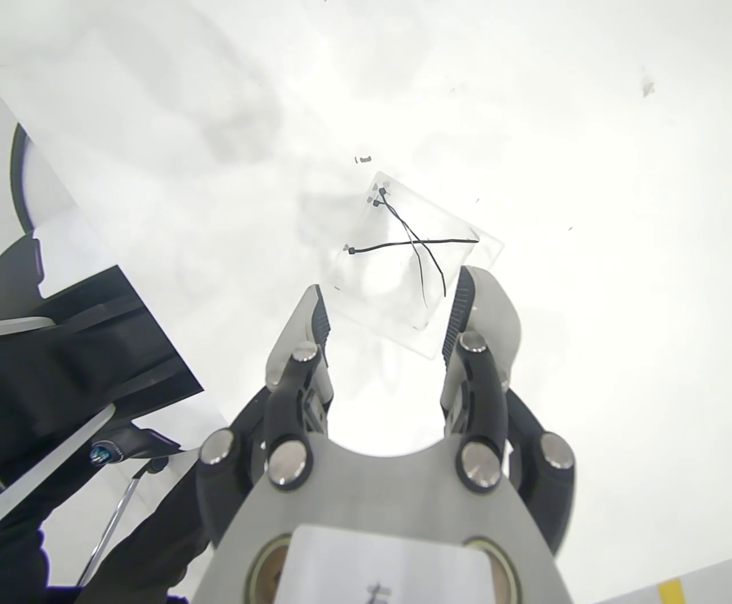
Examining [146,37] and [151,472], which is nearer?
[146,37]

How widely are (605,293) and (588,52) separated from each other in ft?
0.586

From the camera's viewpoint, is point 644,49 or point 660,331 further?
point 660,331

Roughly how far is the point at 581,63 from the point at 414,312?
21.5 centimetres

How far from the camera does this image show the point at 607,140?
18.9cm

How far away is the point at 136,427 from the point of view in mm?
577

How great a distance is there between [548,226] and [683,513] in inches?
13.45

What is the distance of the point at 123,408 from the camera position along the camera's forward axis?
0.557 metres

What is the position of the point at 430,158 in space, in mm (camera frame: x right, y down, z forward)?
(32, -93, 191)

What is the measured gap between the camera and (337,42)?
0.175 meters

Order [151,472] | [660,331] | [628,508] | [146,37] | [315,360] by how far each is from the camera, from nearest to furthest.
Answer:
1. [315,360]
2. [146,37]
3. [660,331]
4. [628,508]
5. [151,472]

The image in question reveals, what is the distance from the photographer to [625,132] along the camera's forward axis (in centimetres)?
18.8

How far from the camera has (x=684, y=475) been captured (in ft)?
0.820

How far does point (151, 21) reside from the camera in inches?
6.71

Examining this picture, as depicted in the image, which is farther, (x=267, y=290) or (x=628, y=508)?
(x=628, y=508)

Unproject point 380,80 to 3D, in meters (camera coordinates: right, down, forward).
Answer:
(-0.006, -0.143, 0.180)

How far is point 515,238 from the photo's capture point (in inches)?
8.00

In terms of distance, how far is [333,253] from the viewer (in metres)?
0.205

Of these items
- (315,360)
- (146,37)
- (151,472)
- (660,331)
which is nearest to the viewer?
(315,360)

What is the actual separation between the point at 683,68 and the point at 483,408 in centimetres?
28.6

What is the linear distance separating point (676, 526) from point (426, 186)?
43.4 cm

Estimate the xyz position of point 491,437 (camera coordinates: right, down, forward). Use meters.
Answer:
(0.025, 0.037, 0.061)

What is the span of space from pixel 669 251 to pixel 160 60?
407 mm
